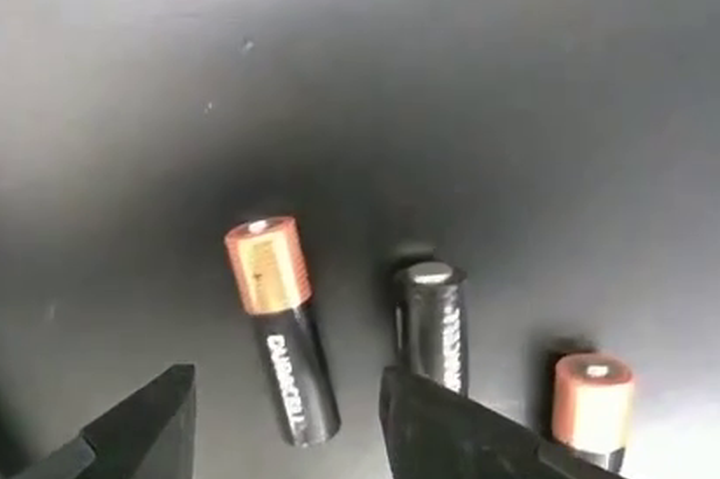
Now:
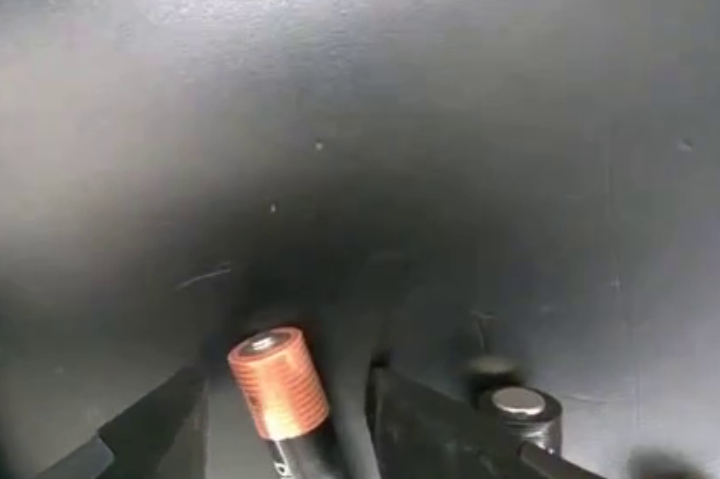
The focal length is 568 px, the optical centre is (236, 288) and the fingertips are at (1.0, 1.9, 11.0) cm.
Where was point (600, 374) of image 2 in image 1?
[503, 255]
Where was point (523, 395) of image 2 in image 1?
[436, 267]
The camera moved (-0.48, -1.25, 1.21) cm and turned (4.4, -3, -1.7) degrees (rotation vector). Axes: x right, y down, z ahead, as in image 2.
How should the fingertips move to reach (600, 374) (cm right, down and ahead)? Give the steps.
In image 1: (503, 255)
Lens distortion: small
Without the rotation = (503, 255) rotated by (-4.4, 3, 1.7) degrees = (540, 307)
Disparity in y = 307 - 374 = -67 px
Pixels from centre = 307 - 288 = 19 px
Depth = (focal length × move down - pixels from centre × move ahead) / disparity = (568 × (-1.25) - 19 × 1.21) / (-67) = (-710 - 22.99) / (-67) = -732.99 / (-67) = 10.9 cm
Right of the camera = (x - centre x) × depth / focal length = (600 - 236) × 10.9 / 568 = 7.0 cm
Down from the camera = (y - centre y) × depth / focal length = (374 - 288) × 10.9 / 568 = 1.7 cm
From the fingertips = (right, down, depth) - fingertips = (7.0, 1.7, 10.9) - (1.0, 1.9, 11.0) = (6.0, -0.2, -0.1) cm
Is that point where the fingertips would close? no
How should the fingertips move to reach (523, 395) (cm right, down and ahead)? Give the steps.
In image 1: (436, 267)
Lens distortion: small
Without the rotation = (436, 267) rotated by (-4.4, 3, 1.7) degrees = (470, 317)
Disparity in y = 317 - 395 = -78 px
Pixels from centre = 317 - 288 = 29 px
Depth = (focal length × move down - pixels from centre × move ahead) / disparity = (568 × (-1.25) - 29 × 1.21) / (-78) = (-710 - 35.09) / (-78) = -745.09 / (-78) = 9.6 cm
Right of the camera = (x - centre x) × depth / focal length = (523 - 236) × 9.6 / 568 = 4.9 cm
Down from the camera = (y - centre y) × depth / focal length = (395 - 288) × 9.6 / 568 = 1.8 cm
From the fingertips = (right, down, depth) - fingertips = (4.9, 1.8, 9.6) - (1.0, 1.9, 11.0) = (3.9, -0.1, -1.4) cm
Is that point where the fingertips would close? maybe
